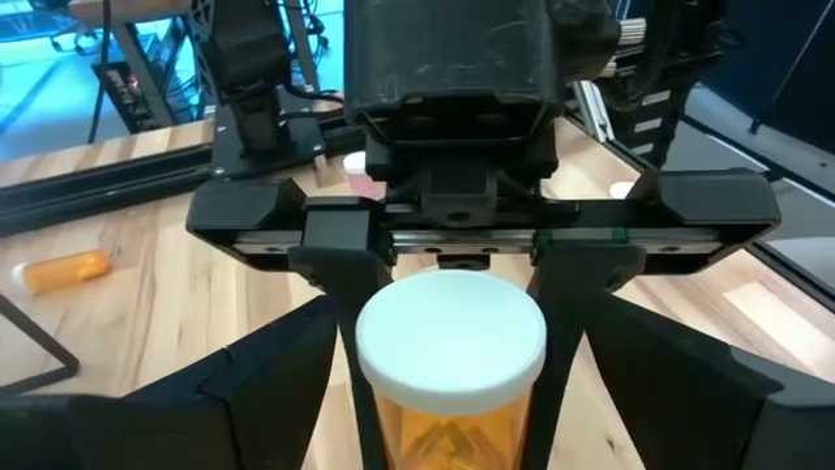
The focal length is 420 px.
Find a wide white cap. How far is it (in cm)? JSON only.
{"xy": [450, 327], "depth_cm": 10.1}
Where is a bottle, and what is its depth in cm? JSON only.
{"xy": [42, 276], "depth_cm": 36.8}
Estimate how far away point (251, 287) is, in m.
0.36
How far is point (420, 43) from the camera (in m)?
0.09
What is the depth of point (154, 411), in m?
0.04
